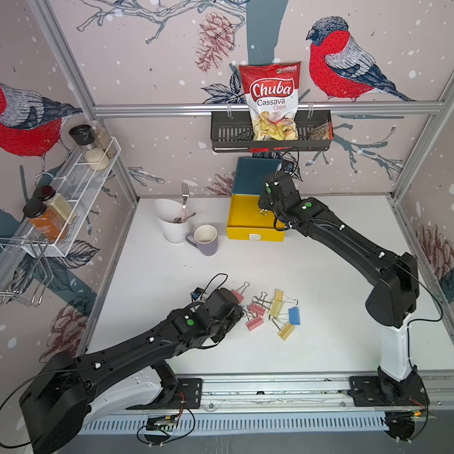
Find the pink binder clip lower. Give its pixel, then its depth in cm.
(251, 324), 86.1 cm
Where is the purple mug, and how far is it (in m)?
(205, 237), 1.015 m
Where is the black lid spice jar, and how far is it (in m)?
(96, 158), 0.842 m
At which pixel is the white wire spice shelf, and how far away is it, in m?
(83, 174), 0.865 m
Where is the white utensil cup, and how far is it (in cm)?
(168, 213), 105.3 cm
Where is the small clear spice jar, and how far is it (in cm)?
(104, 142), 87.4 cm
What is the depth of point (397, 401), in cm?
66.7
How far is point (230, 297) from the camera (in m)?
0.69
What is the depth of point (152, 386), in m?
0.61
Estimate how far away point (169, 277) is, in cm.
99.7
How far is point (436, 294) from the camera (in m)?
0.98
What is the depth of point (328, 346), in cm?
82.7
